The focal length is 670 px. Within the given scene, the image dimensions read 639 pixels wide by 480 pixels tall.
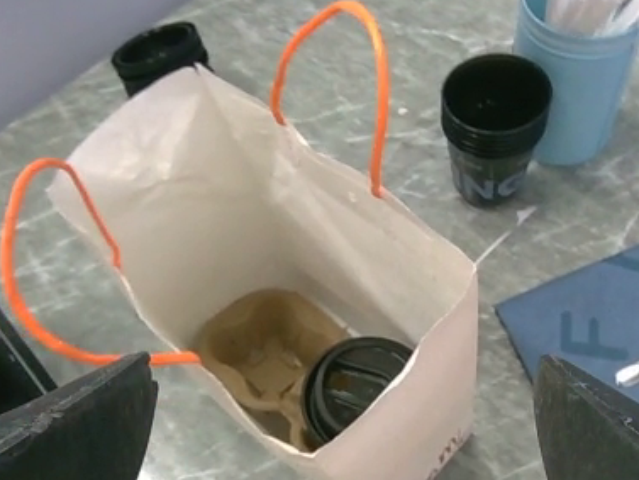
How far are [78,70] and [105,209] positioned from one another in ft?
1.741

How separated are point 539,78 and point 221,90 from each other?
28.8 cm

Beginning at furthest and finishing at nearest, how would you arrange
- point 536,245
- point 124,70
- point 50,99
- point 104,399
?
point 50,99 → point 124,70 → point 536,245 → point 104,399

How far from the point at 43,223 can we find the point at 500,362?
481mm

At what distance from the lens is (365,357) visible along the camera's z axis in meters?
0.435

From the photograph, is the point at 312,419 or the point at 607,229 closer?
the point at 312,419

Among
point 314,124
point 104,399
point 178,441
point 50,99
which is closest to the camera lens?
point 104,399

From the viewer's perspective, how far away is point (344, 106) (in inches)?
28.63

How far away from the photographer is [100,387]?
124mm

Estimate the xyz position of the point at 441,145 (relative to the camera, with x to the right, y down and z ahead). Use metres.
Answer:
(0.125, -0.096, 0.680)

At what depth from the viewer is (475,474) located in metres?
0.503

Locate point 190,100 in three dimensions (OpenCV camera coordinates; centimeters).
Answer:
(-7.5, -8.1, 40.3)

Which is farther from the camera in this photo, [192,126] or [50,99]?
[50,99]

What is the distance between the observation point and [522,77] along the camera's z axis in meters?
0.562

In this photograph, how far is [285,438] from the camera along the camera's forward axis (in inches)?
19.68

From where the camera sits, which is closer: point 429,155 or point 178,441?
point 178,441

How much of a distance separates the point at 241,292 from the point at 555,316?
0.873 ft

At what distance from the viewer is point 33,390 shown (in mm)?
606

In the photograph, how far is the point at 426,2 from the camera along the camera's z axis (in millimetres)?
794

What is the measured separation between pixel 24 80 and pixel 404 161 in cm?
46.7

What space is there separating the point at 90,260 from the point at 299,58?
32.1 centimetres

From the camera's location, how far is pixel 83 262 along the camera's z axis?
674 millimetres

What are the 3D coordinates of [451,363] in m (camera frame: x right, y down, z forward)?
(0.067, 0.063, 0.333)
